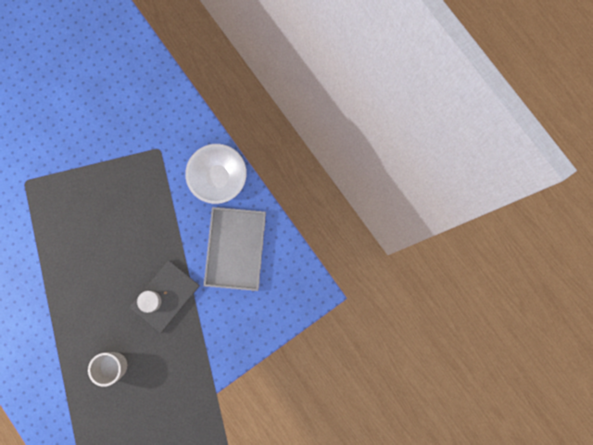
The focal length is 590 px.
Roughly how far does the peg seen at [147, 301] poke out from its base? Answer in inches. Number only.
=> 1.0
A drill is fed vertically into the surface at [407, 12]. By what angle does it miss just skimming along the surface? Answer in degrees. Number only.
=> 0
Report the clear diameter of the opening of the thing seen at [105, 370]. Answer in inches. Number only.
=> 1.9
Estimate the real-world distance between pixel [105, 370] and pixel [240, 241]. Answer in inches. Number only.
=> 13.2
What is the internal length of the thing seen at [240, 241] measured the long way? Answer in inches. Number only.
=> 5.5
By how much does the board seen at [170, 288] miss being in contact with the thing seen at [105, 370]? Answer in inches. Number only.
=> 2.9
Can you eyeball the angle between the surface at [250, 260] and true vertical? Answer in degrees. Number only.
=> 90
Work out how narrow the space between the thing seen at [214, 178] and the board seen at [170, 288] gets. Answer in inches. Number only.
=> 4.9
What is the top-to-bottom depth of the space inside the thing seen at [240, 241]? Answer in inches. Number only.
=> 0.4
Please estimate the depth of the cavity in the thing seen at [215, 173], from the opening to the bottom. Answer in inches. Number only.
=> 1.0
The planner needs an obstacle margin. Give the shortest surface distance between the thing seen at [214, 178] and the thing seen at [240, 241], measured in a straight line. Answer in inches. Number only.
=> 0.5
